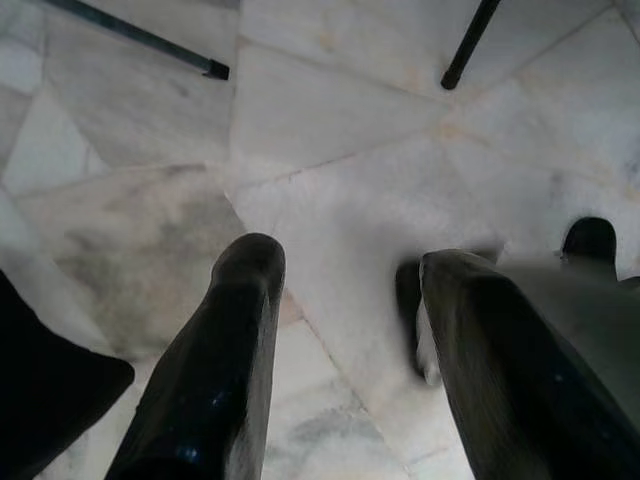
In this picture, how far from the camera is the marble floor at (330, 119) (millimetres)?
613
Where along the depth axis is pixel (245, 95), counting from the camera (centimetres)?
62.0
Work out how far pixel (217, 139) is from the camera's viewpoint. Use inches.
24.8
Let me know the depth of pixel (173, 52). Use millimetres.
543
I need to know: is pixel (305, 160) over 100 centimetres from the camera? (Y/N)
N.
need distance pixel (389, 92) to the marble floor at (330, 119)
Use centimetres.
9.6
